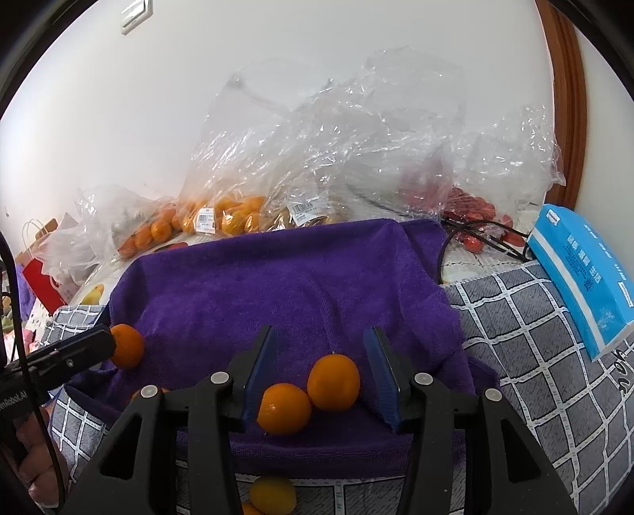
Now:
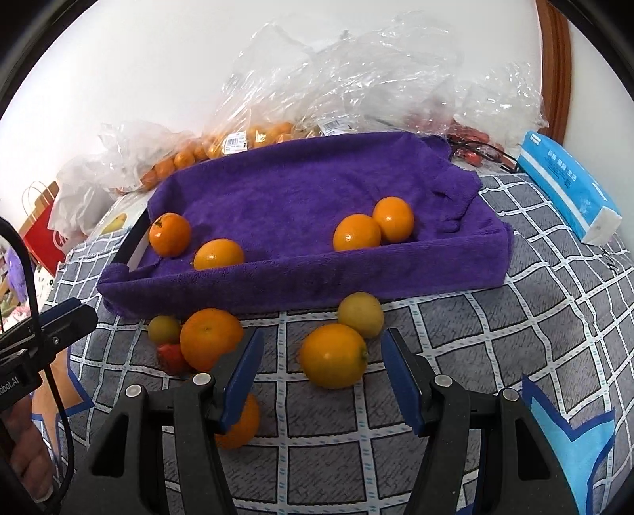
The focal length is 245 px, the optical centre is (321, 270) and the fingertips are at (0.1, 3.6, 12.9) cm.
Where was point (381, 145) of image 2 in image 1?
[357, 240]
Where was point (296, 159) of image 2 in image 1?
[258, 255]
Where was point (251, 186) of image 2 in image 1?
[208, 288]
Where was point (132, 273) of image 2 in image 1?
[95, 374]
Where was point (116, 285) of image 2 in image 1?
[77, 391]
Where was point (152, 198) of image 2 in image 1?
[116, 288]
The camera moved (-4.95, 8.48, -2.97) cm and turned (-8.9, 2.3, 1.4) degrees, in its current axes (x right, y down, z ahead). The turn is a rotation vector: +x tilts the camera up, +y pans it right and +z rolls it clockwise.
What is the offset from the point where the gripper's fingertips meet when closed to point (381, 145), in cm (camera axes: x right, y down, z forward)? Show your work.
In image 1: (357, 240)
Lens distortion: too large to triangulate
Depth by eye: about 26.7 cm
Right of the camera: about 7.4 cm
Down from the camera: about -15.3 cm
From the fingertips = (right, down, depth) - fingertips = (7.4, -15.3, 26.7) - (0.1, 3.6, 12.9) = (7.3, -18.9, 13.8) cm
Between the fingers? no
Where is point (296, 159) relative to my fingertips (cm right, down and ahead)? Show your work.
In image 1: (258, 255)
Lens distortion: too large to triangulate
Depth by eye: about 28.0 cm
Right of the camera: about -3.1 cm
Down from the camera: about -13.8 cm
From the fingertips = (right, down, depth) - fingertips = (-3.1, -13.8, 28.0) - (0.1, 3.6, 12.9) = (-3.2, -17.4, 15.1) cm
Between the fingers? no
